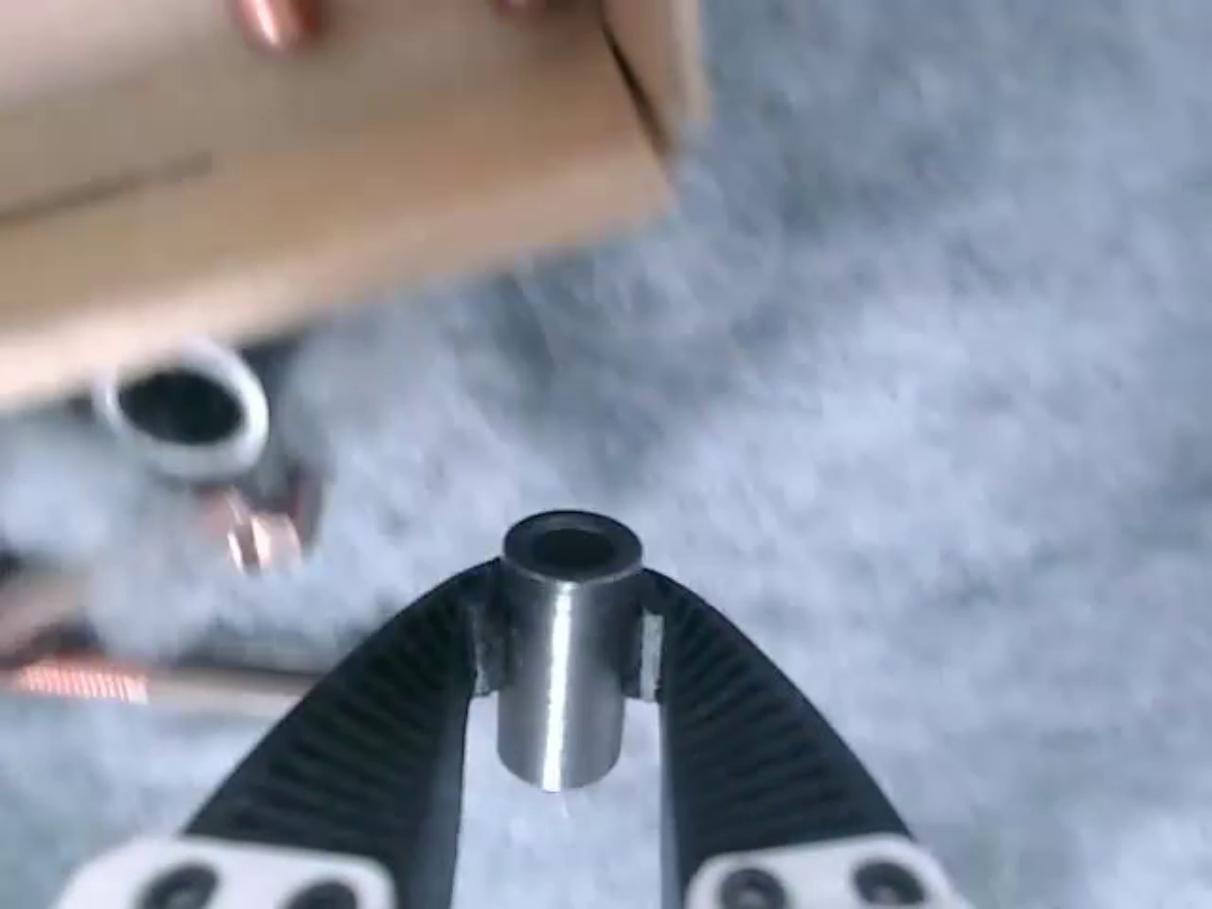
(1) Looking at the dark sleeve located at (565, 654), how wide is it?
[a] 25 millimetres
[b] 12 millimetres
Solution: [a]
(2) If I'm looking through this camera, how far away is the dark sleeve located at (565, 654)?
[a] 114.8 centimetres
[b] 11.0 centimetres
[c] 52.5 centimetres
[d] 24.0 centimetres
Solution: [b]
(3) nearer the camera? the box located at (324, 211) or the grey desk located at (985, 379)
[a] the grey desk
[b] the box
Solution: [b]
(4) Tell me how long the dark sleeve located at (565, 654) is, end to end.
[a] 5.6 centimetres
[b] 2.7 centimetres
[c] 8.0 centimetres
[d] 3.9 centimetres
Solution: [d]
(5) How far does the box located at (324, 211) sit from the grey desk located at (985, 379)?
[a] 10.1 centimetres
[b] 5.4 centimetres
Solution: [a]
